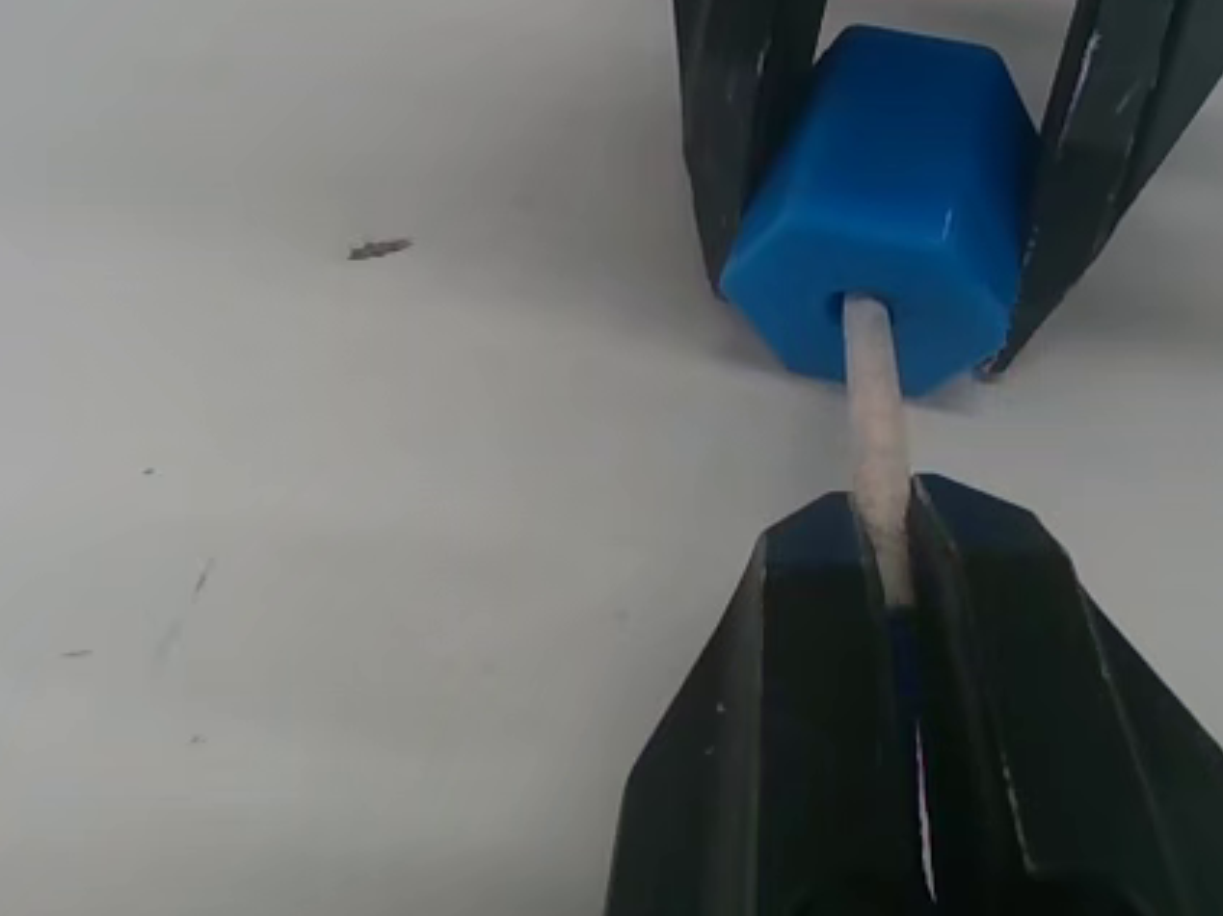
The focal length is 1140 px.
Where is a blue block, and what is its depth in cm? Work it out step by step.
Pixel: (886, 212)
Endpoints: (760, 187), (1028, 235)
Size in pixels = sqrt((1028 - 760)**2 + (235 - 187)**2) = 272 px
Physical size ~ 2.9 cm
Depth = focal length * physical size / size in pixels = 1140 * 2.9 / 272 = 12.2 cm
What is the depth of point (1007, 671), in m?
0.068
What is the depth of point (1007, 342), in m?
0.132
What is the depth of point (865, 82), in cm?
12.7
